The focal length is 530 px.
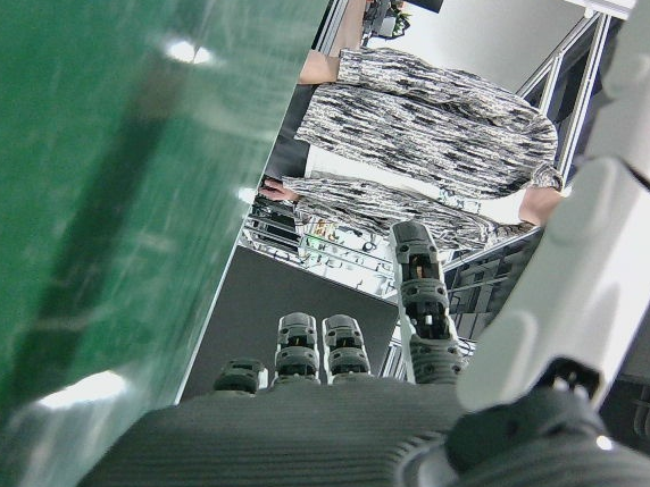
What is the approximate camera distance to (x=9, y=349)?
71mm

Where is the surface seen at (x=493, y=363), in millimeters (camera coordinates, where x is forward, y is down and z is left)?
(73, 17, -23)

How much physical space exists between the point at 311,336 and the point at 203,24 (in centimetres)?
15.8

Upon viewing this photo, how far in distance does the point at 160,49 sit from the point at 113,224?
0.031 m

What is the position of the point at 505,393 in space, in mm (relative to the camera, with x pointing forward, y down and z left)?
(71, 20, -24)

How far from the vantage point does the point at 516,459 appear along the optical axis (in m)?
0.061

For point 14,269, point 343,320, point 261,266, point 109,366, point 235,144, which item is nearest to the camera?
point 14,269

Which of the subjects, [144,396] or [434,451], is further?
[144,396]

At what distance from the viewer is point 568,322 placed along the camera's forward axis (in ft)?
0.224

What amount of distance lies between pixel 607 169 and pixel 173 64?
2.78 inches

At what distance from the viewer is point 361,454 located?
74 millimetres

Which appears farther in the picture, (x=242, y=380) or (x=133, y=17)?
(x=242, y=380)

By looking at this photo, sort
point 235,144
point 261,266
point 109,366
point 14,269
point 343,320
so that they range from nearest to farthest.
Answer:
point 14,269 → point 109,366 → point 235,144 → point 343,320 → point 261,266

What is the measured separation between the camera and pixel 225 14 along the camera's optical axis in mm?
110

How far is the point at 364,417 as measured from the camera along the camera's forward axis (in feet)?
0.275

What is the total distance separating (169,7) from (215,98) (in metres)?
0.046

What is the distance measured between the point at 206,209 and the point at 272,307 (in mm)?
376

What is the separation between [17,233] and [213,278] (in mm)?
213

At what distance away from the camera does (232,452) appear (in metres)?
0.075

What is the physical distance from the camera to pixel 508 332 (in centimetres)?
7.3

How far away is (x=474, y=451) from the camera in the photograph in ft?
0.230

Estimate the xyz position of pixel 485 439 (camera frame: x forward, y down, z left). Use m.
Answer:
(0.069, 0.026, -0.021)
